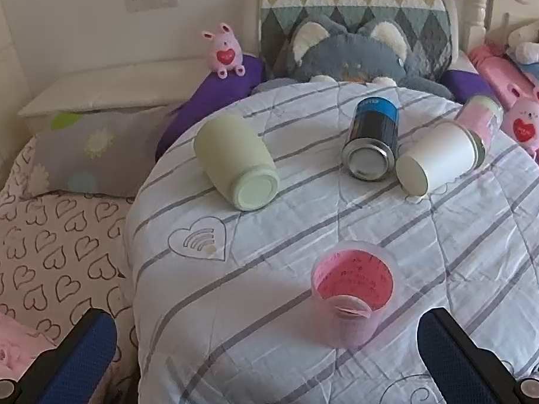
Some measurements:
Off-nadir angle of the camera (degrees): 48 degrees
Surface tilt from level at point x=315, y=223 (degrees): 0 degrees
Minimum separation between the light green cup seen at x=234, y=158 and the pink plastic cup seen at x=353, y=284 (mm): 131 mm
